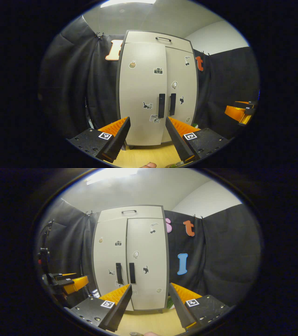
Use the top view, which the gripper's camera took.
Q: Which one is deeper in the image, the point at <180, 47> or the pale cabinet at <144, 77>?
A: Probably the point at <180, 47>.
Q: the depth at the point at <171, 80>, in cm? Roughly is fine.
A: Maybe 40 cm.
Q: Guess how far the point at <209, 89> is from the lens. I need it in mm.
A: Maybe 891 mm.
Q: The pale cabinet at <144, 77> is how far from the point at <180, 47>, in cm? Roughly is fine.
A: I'd say 38 cm.
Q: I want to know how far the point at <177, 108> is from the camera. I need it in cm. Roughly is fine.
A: I'd estimate 40 cm.
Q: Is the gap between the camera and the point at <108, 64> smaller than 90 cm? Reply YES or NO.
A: YES
